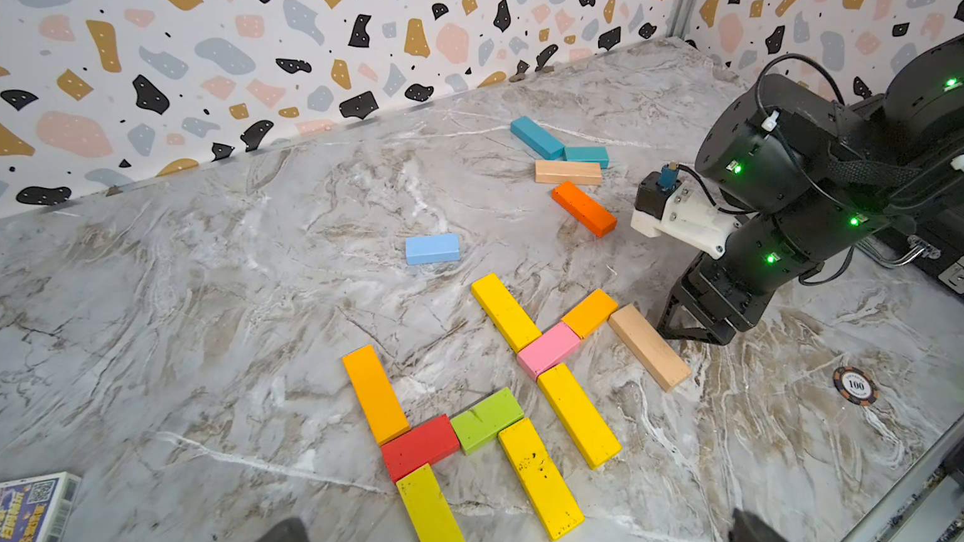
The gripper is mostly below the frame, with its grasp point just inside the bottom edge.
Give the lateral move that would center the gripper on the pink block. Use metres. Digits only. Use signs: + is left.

-0.030

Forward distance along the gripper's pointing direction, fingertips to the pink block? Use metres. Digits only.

0.283

